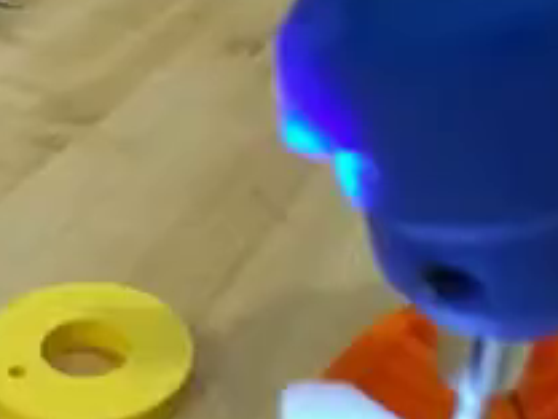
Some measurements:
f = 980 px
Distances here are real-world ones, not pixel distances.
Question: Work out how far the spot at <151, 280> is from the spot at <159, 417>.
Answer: roughly 9.9 cm

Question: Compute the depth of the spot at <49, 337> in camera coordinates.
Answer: About 40.6 cm from the camera.

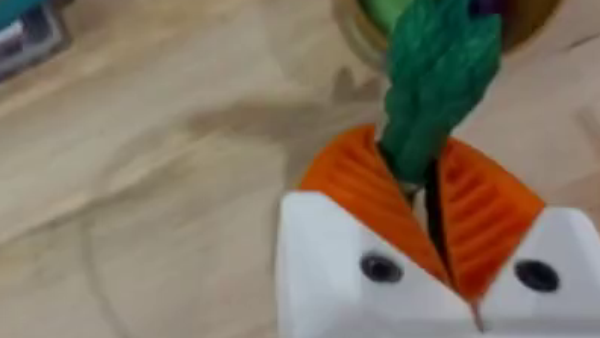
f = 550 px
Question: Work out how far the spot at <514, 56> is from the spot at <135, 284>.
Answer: roughly 34.7 cm

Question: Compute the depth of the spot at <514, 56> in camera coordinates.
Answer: About 44.7 cm from the camera.

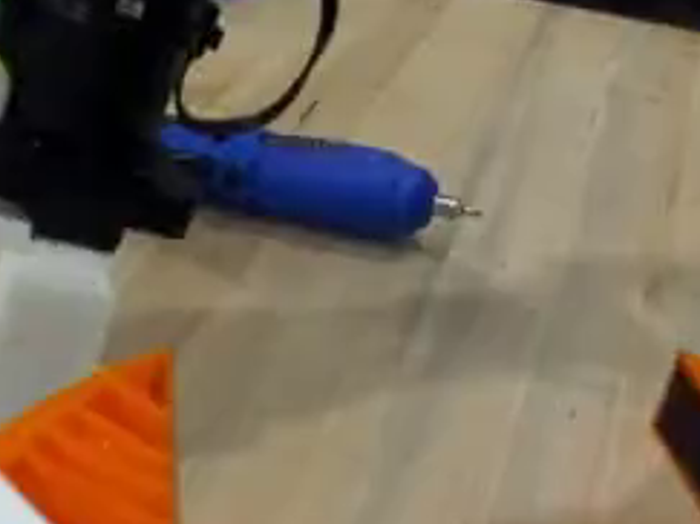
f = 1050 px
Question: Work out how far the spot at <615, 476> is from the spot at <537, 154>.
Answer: roughly 29.9 cm

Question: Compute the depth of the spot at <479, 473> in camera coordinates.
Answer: About 43.0 cm from the camera.

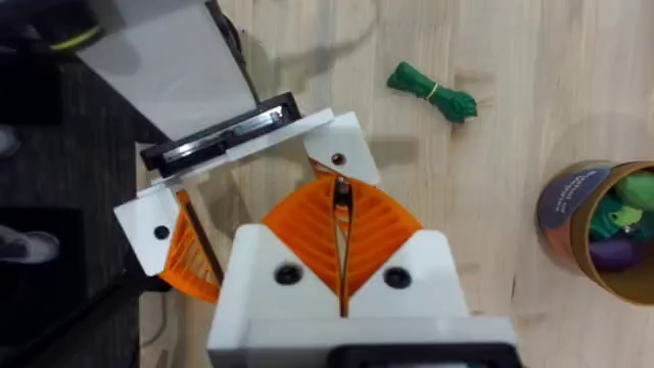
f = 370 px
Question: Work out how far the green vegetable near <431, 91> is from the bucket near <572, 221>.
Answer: roughly 19.2 cm

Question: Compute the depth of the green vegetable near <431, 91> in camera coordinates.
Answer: About 40.5 cm from the camera.

